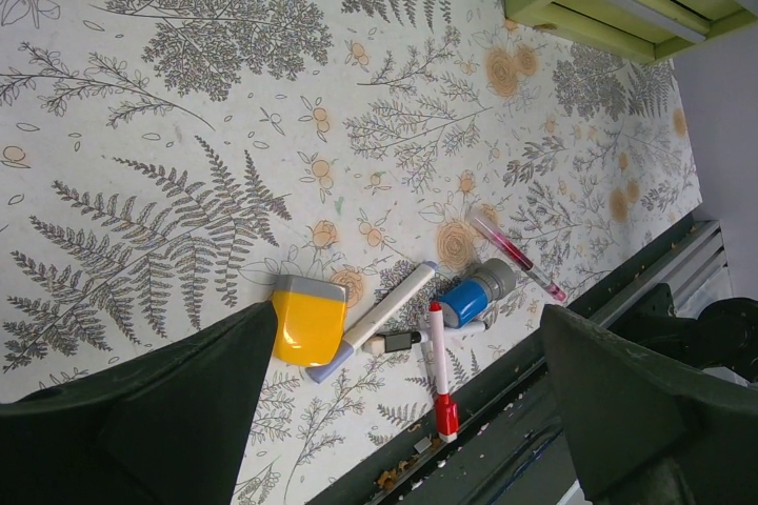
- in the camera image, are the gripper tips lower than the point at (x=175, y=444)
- no
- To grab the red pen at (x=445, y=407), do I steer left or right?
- right
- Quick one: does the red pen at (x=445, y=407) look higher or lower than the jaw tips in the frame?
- lower
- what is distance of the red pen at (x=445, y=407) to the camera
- roughly 34.3 cm
